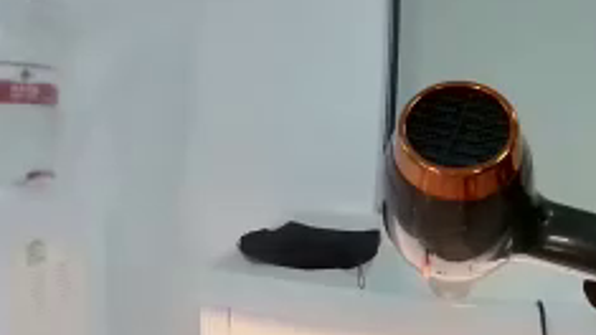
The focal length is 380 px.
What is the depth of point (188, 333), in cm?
115.0
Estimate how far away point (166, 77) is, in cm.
114.1
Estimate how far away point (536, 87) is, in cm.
91.9
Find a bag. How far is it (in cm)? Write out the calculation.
Location: (308, 247)
Opposite edges: (247, 232), (374, 257)
Apparent size = √((374 − 247)² + (257 − 232)²) = 129 px
True size ≈ 27.2 cm
Distance = focal length × true size / apparent size = 380 × 27.2 / 129 = 80.1 cm
